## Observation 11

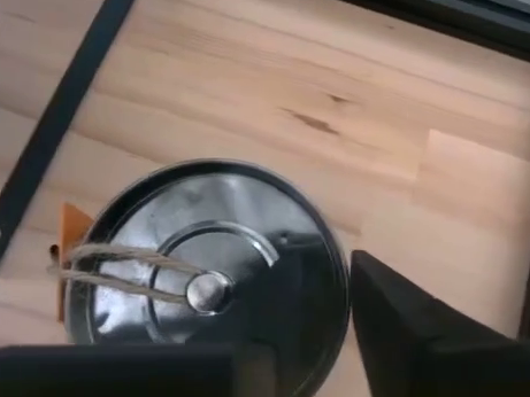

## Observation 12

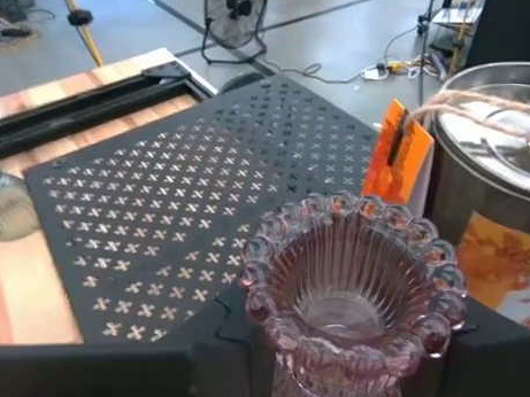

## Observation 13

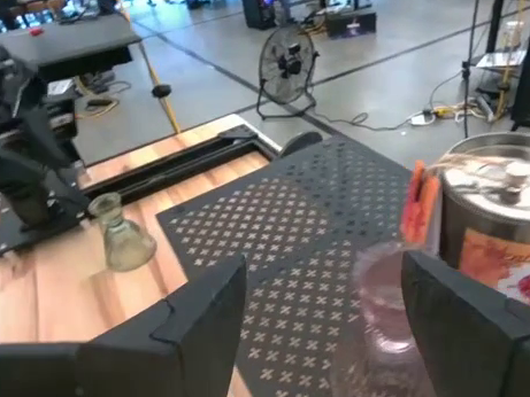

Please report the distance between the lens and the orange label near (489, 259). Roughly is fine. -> Approximately 17 centimetres.
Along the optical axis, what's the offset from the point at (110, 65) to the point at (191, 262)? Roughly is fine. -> About -75 centimetres.
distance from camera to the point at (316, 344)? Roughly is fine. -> I'd estimate 22 centimetres.
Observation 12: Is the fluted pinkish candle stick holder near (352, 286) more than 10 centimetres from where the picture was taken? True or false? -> false
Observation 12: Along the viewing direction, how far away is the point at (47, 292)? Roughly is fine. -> Approximately 36 centimetres.
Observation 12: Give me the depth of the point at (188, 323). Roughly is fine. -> About 7 centimetres from the camera.
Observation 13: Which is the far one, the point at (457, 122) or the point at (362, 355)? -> The point at (457, 122) is further away.
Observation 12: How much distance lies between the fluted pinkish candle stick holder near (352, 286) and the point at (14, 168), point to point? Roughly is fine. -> It comes to 53 centimetres.
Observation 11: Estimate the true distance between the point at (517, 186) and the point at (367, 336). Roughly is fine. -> That's roughly 17 centimetres.
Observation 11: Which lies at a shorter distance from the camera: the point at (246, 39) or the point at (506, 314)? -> That's the point at (506, 314).
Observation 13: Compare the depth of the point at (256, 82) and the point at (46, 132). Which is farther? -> The point at (256, 82) is further.
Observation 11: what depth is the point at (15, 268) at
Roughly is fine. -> Somewhere near 20 centimetres.
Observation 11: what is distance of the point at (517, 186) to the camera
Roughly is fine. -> About 20 centimetres from the camera.
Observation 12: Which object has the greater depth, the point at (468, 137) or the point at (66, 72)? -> The point at (66, 72) is further.
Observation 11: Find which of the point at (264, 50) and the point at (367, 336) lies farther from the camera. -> It's the point at (264, 50).
